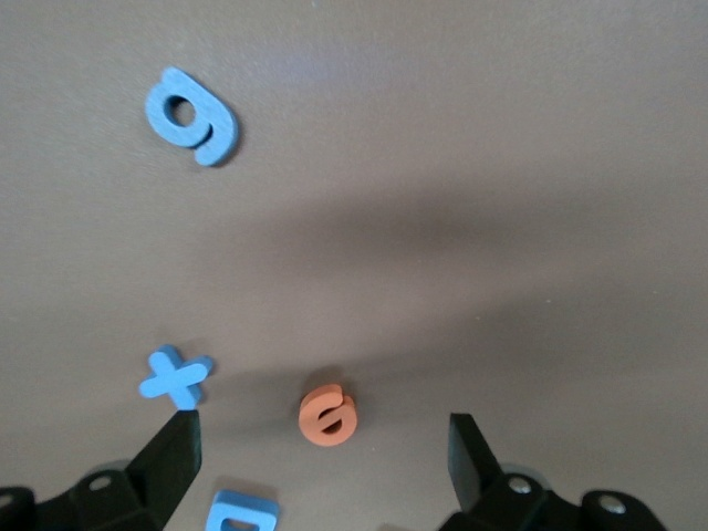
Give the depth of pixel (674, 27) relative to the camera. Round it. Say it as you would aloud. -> sixteen centimetres
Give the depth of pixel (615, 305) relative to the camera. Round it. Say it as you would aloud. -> nineteen centimetres
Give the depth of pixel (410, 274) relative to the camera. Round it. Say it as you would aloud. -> eighteen centimetres
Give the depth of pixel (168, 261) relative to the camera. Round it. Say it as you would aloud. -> eighteen centimetres
